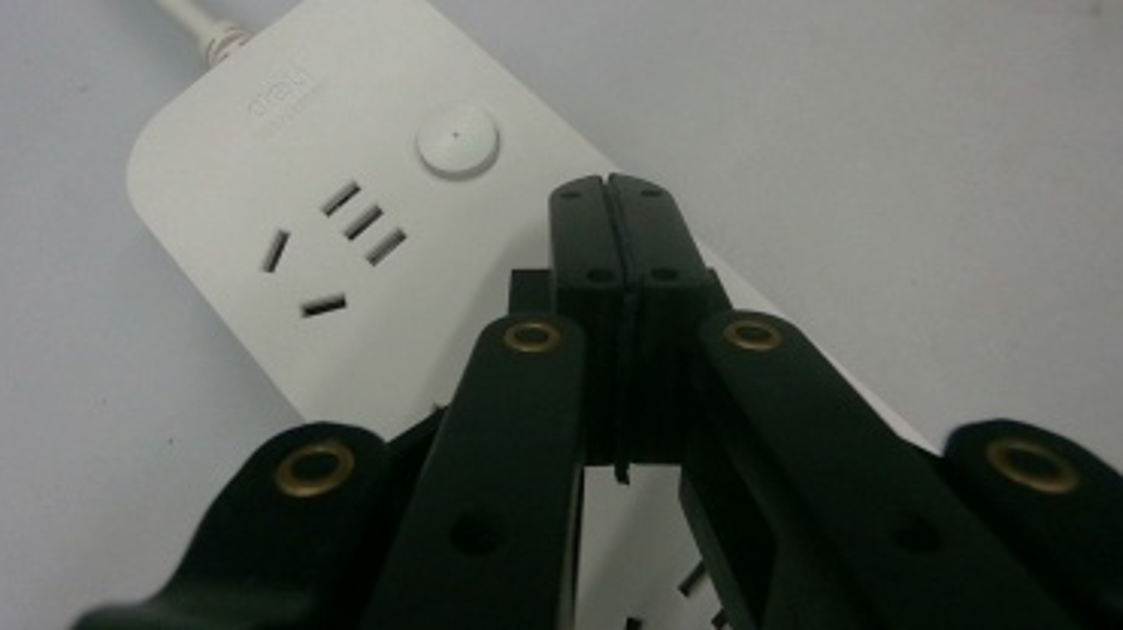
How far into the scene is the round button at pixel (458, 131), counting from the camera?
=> 11.8 centimetres
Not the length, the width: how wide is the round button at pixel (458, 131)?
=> 1.4 centimetres
